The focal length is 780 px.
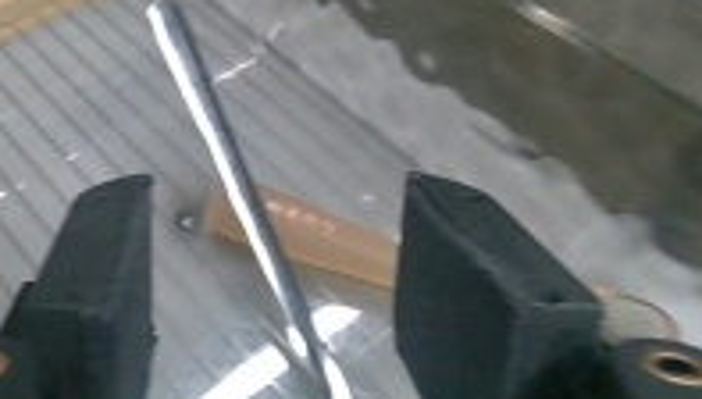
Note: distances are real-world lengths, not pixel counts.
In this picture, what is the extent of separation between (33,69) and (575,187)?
18.4 cm

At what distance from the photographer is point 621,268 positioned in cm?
22.9

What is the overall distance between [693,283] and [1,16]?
0.793 feet

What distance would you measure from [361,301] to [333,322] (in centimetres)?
1.1

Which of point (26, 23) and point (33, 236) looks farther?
point (26, 23)

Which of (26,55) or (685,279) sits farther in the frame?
(26,55)

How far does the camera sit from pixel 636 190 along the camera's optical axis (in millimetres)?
212

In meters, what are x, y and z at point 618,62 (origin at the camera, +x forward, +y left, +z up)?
(0.196, -0.061, 0.032)

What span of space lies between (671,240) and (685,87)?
0.148 feet

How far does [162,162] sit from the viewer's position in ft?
0.818

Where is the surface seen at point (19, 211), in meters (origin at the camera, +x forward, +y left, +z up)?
(0.227, 0.103, -0.004)

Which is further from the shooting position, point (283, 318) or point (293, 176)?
point (293, 176)

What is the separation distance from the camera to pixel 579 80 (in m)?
0.206

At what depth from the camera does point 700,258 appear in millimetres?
208

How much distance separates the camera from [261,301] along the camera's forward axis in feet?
0.734

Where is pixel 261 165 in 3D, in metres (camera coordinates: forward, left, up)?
(0.255, 0.030, 0.011)

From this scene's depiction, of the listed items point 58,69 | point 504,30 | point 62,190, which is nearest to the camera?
point 504,30

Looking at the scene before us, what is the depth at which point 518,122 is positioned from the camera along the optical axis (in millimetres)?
226

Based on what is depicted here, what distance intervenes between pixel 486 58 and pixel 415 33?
0.082 feet

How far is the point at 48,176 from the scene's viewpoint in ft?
0.779

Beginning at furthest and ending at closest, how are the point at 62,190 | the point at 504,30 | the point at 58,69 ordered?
1. the point at 58,69
2. the point at 62,190
3. the point at 504,30

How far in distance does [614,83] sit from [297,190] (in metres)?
0.098

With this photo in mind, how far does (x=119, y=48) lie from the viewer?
0.279 m
